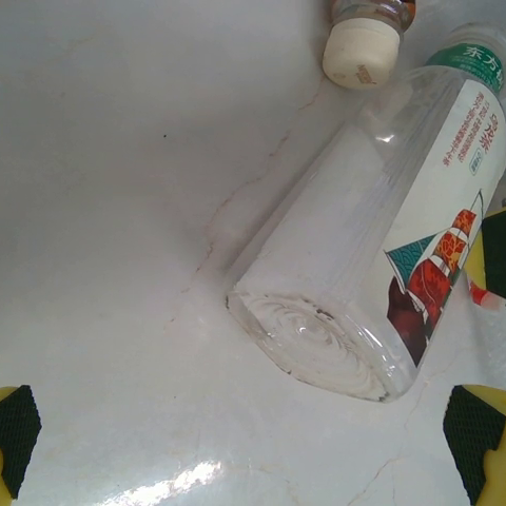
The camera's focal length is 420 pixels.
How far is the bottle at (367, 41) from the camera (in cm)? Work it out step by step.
Actual size ≈ 3.1 cm
Endpoints: (330, 34), (399, 47)
Apparent size = √((399 - 330)² + (47 - 34)²) = 70 px
Depth = focal length × actual size / apparent size = 420 × 3.1 / 70 = 18.6 cm
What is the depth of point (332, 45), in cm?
18.6
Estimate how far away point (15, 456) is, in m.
0.087
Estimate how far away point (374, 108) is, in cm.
16.9
